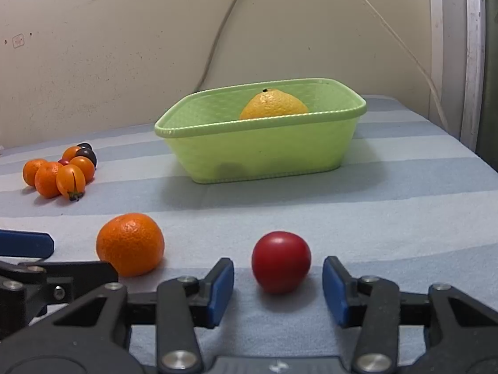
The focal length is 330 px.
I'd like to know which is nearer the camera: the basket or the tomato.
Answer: the tomato
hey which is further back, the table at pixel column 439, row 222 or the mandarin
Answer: the table
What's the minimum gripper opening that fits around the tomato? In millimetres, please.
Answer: 26 mm
